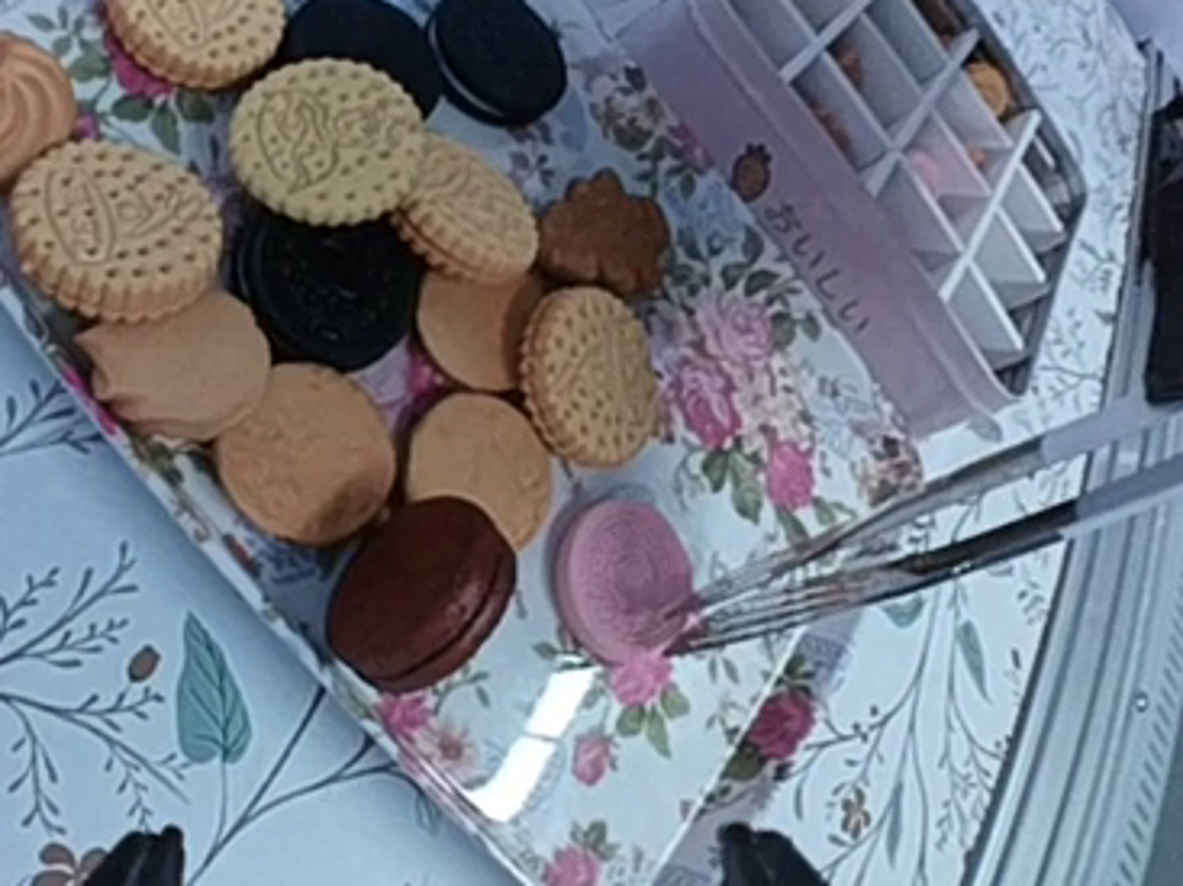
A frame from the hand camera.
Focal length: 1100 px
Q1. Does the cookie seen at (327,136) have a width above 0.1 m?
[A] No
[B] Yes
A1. [A]

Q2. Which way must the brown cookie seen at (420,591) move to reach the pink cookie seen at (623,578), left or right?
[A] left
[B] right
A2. [B]

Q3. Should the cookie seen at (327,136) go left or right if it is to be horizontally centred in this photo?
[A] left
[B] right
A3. [B]

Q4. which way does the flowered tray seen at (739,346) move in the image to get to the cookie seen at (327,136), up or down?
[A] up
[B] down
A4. [A]

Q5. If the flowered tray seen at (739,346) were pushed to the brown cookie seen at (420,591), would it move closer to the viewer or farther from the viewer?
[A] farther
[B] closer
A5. [B]

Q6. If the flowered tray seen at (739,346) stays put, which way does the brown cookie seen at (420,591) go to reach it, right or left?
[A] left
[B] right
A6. [B]

